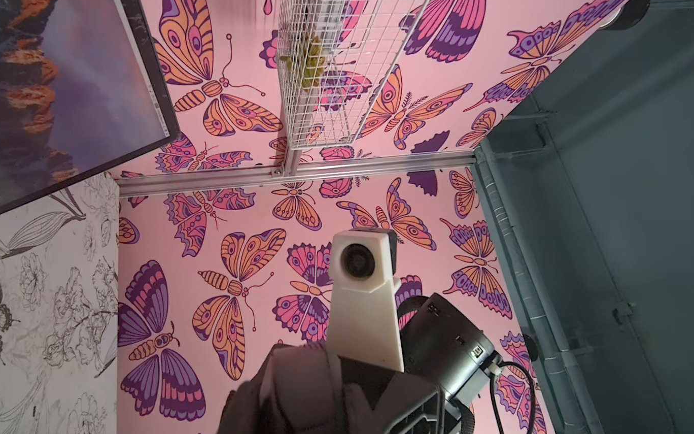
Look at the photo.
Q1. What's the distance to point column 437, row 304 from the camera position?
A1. 287 mm

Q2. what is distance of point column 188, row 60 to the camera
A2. 485 mm

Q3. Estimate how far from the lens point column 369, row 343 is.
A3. 215 mm

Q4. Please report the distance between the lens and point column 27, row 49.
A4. 195 mm

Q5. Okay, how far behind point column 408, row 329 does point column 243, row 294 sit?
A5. 461 mm

